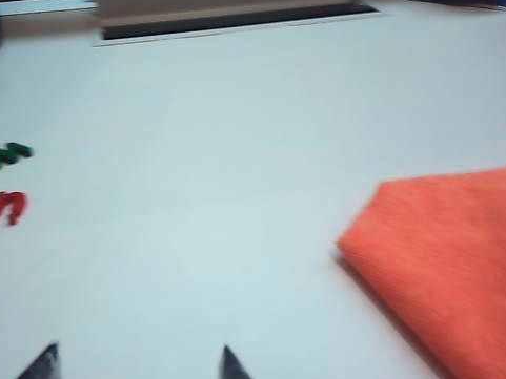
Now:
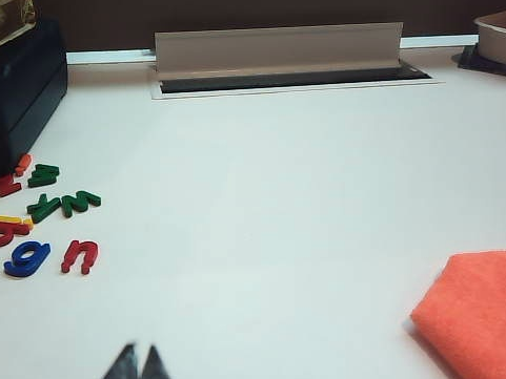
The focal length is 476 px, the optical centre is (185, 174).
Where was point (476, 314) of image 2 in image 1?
[398, 237]
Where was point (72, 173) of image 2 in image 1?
[2, 126]
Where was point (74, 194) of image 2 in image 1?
[3, 146]
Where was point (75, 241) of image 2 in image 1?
[2, 193]
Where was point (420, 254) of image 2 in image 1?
[352, 184]
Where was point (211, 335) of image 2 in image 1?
[139, 276]
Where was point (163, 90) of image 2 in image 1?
[104, 37]
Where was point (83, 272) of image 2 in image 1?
[10, 223]
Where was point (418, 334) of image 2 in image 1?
[343, 260]
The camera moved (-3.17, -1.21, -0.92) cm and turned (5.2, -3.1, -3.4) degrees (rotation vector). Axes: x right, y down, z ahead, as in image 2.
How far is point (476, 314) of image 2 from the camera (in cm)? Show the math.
In image 1: (398, 237)
Lens distortion: small
With the camera's turn undone = (398, 237) rotated by (-5.2, 3.1, 3.4) degrees = (428, 298)
Parallax in x = 428 − 476 = -48 px
Pixels from centre = 428 − 185 = 243 px
Depth = (focal length × move right − pixels from centre × move ahead) ÷ parallax = (476 × (-3.17) − 243 × (-0.92)) ÷ (-48) = (-1508.92 − (-223.56)) ÷ (-48) = -1285.36 ÷ (-48) = 26.8 cm
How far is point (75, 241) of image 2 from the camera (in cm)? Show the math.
In image 1: (2, 193)
Lens distortion: small
With the camera's turn undone = (2, 193) rotated by (-5.2, 3.1, 3.4) degrees = (28, 226)
Parallax in x = 28 − 75 = -47 px
Pixels from centre = 28 − 185 = -157 px
Depth = (focal length × move right − pixels from centre × move ahead) ÷ parallax = (476 × (-3.17) − (-157) × (-0.92)) ÷ (-47) = (-1508.92 − 144.44) ÷ (-47) = -1653.36 ÷ (-47) = 35.2 cm
